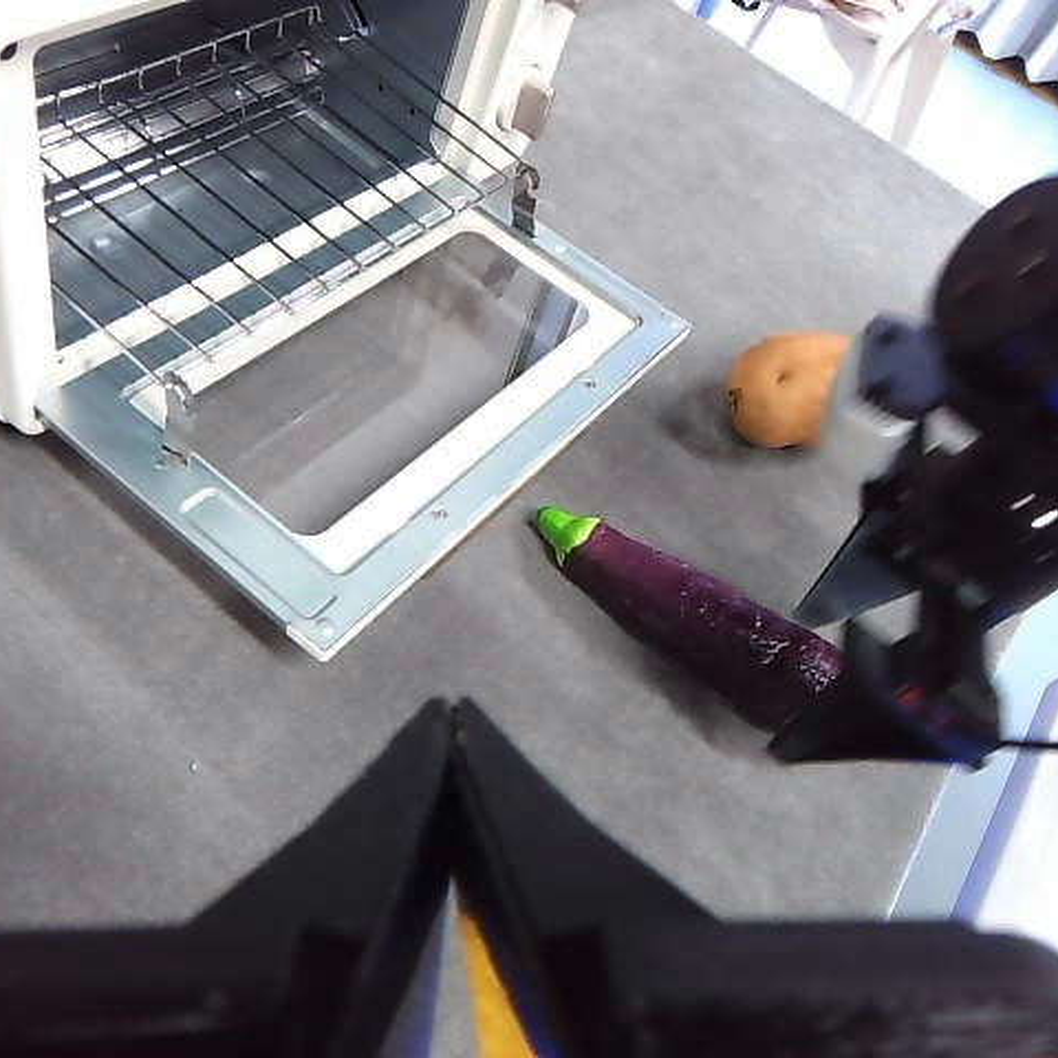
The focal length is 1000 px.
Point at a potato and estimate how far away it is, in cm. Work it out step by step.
Location: (781, 375)
Edge pixels: (760, 443), (799, 331)
Apparent size = sqrt((799 - 760)**2 + (443 - 331)**2) = 119 px
Real size ~ 6.4 cm
Depth = focal length * real size / apparent size = 1000 * 6.4 / 119 = 53.8 cm
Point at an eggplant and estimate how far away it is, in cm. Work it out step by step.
Location: (748, 651)
Edge pixels: (654, 647), (702, 571)
Apparent size = sqrt((702 - 654)**2 + (647 - 571)**2) = 90 px
Real size ~ 4.1 cm
Depth = focal length * real size / apparent size = 1000 * 4.1 / 90 = 45.6 cm
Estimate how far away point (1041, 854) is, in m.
0.457
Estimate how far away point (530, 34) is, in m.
0.517
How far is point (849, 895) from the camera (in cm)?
41.9
